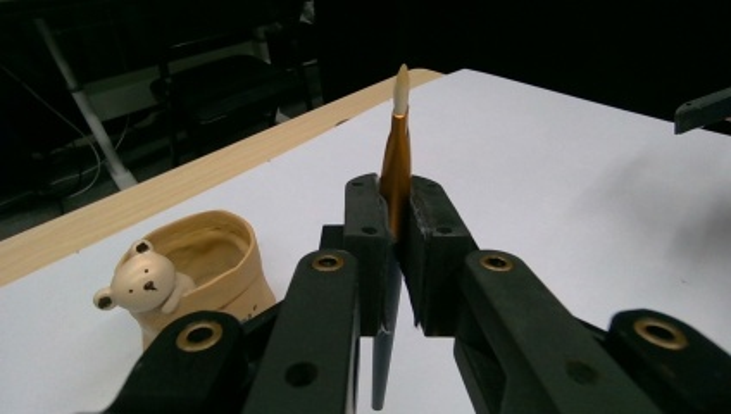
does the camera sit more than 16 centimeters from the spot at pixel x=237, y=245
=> yep
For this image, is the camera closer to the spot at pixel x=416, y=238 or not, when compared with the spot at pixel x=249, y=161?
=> yep
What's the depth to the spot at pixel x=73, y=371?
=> approximately 24.2 centimeters
